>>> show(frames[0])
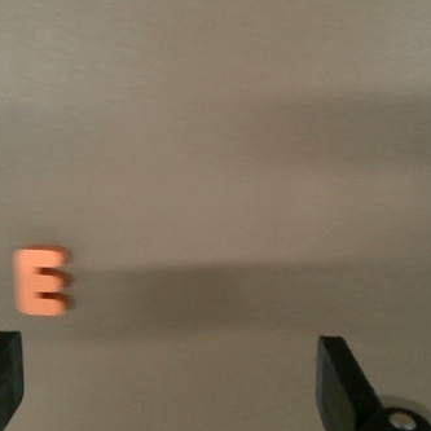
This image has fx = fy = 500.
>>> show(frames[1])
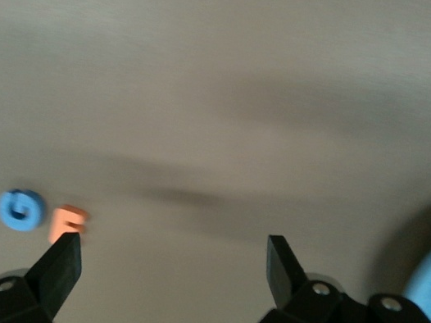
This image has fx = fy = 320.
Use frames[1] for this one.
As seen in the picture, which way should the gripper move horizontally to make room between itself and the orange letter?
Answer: Right
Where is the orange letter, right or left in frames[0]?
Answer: Left
